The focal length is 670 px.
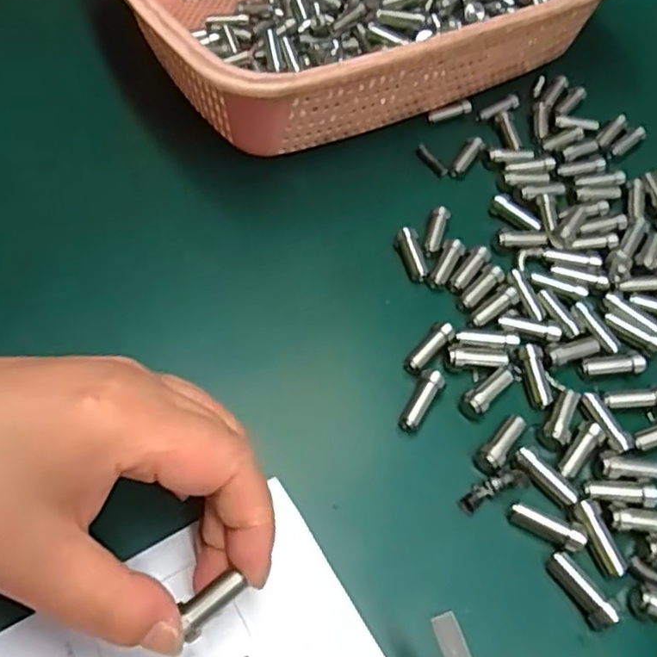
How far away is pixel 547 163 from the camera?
0.373m

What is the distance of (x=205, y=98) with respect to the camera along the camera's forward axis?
1.089 ft

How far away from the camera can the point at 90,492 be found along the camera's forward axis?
0.191 m

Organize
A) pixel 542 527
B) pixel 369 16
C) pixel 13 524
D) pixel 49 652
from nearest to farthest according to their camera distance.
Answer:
pixel 13 524 < pixel 49 652 < pixel 542 527 < pixel 369 16

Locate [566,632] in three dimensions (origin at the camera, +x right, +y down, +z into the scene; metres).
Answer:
(0.084, 0.107, 0.255)

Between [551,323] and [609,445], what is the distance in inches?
2.27

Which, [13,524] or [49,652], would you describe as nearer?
[13,524]

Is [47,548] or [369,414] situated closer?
[47,548]

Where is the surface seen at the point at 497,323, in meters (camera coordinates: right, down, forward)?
(0.077, -0.003, 0.313)

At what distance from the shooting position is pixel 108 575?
197mm

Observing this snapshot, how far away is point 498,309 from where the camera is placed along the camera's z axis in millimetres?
317

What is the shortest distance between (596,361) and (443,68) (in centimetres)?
16.7

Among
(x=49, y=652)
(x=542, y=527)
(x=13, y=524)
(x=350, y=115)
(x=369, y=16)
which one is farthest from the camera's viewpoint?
(x=369, y=16)

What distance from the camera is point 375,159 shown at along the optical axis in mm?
366

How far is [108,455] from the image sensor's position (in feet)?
0.616

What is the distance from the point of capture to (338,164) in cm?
36.0

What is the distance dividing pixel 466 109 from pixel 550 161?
0.058 metres

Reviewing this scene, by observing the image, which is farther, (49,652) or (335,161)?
(335,161)

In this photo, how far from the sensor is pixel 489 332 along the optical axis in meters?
0.309

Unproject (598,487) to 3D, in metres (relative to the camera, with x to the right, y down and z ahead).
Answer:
(0.105, 0.061, 0.276)

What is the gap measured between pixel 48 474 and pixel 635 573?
21.0 cm

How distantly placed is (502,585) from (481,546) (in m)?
0.015

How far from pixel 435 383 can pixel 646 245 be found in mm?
144
